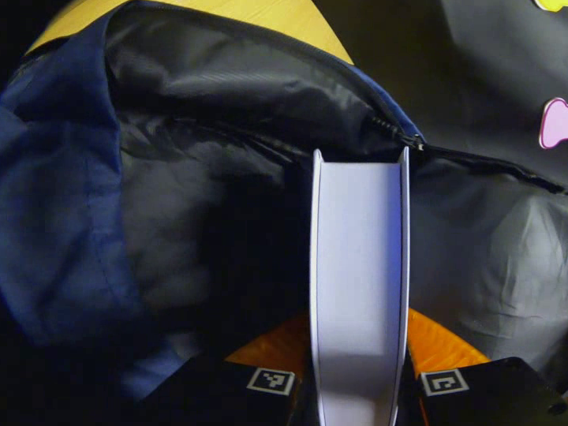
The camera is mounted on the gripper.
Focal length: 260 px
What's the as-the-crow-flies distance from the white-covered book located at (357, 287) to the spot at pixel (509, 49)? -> 40.5 cm
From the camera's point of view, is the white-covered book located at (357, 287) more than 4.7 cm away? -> Yes
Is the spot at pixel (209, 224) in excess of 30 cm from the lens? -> No
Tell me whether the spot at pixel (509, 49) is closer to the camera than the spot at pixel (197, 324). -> No
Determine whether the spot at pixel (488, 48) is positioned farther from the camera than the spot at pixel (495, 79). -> No
